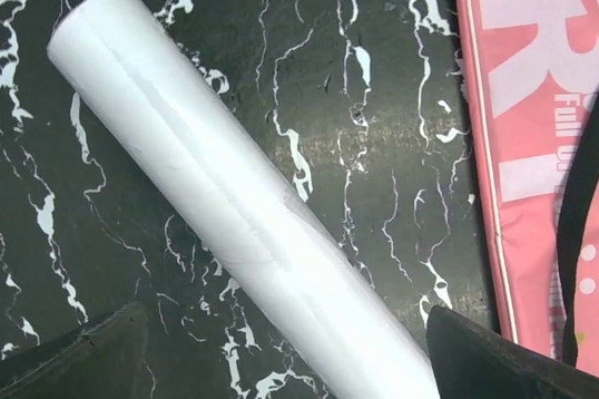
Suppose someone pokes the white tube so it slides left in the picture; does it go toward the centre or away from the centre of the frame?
away from the centre
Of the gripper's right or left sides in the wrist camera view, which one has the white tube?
left
